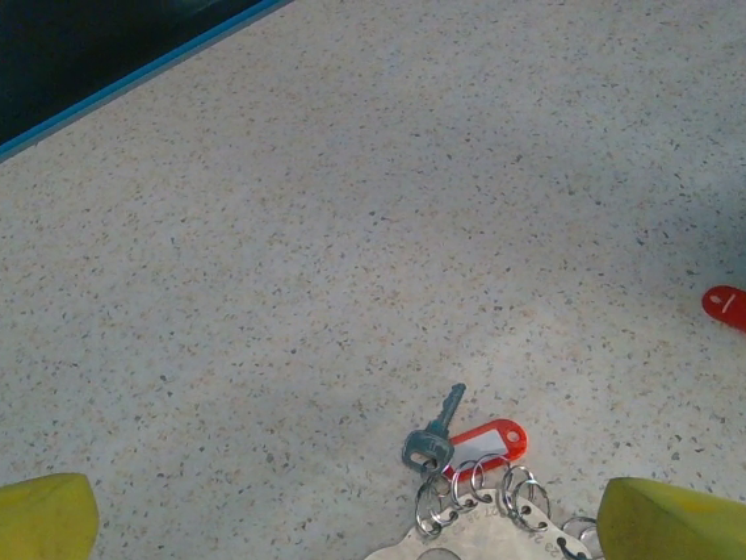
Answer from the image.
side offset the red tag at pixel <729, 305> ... right 21 centimetres
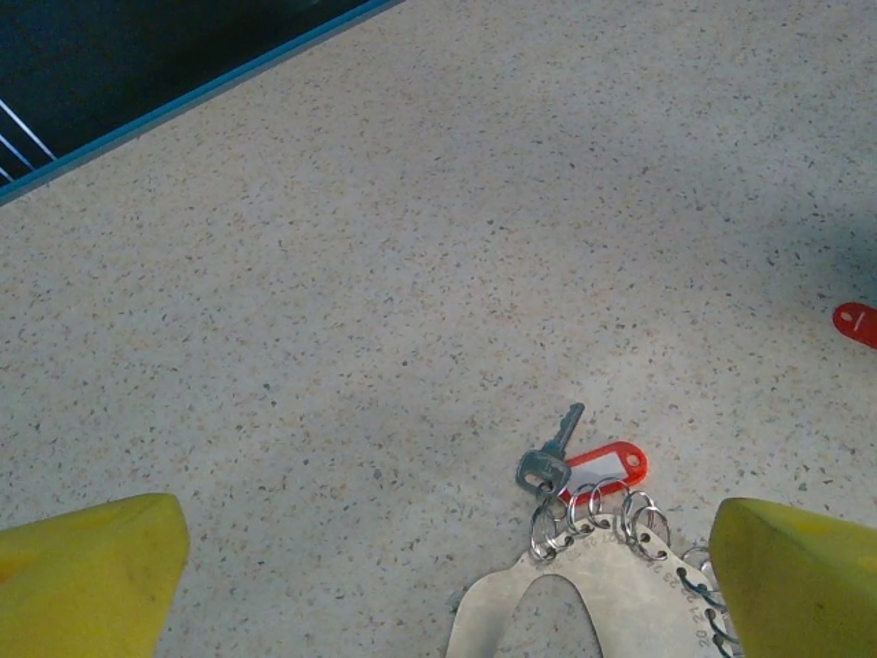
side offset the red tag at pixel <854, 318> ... right 22 centimetres
